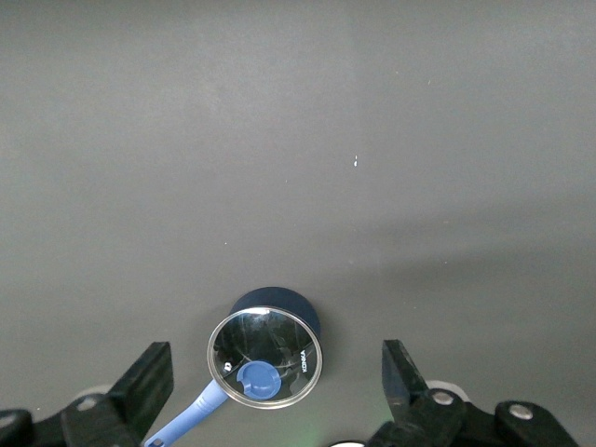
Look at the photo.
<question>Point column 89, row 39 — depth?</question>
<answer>Around 518mm.</answer>
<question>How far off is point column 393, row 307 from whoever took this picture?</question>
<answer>Around 590mm.</answer>
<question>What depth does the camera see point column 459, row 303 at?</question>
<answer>Around 580mm.</answer>
